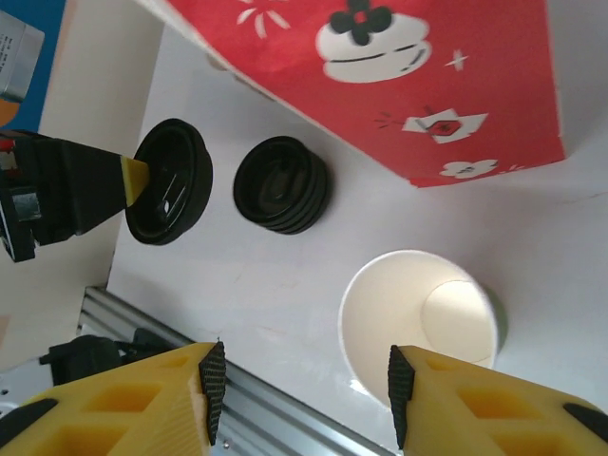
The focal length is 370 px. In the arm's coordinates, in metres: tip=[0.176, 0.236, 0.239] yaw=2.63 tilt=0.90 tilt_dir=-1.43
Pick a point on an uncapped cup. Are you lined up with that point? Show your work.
Uncapped cup: at (417, 323)
Spot straight below the gripper: (497, 325)
Error right in the image ≈ -0.056 m
Error up in the image ≈ 0.000 m
Image right, in the arm's axes = (cos(yaw), sin(yaw)) = (cos(2.63), sin(2.63)) = (-0.872, 0.490)
Image up, in the arm's axes = (-sin(yaw), cos(yaw)) = (-0.490, -0.872)
Move = error right × image right + error up × image up = -0.056 × (-0.872, 0.490) + 0.000 × (-0.490, -0.872) = (0.049, -0.027) m
New position = tip + move = (0.176, 0.236) + (0.049, -0.027) = (0.225, 0.209) m
Length of the move = √(0.049² + (-0.027)²) = 0.056 m
Lined up (within 0.02 m)? 0.056 ≥ 0.02, so no
